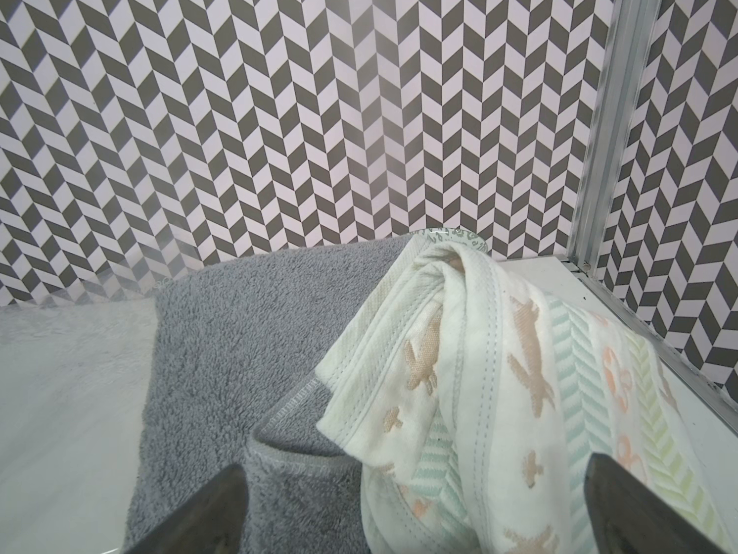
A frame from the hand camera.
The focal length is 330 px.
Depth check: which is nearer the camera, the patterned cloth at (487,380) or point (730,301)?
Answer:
patterned cloth at (487,380)
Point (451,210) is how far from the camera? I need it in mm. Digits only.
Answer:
462
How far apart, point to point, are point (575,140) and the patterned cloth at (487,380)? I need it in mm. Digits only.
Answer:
431
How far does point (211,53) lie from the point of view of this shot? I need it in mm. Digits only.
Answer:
364
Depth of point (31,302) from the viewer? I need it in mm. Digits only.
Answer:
469
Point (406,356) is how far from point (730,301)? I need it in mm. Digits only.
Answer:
348
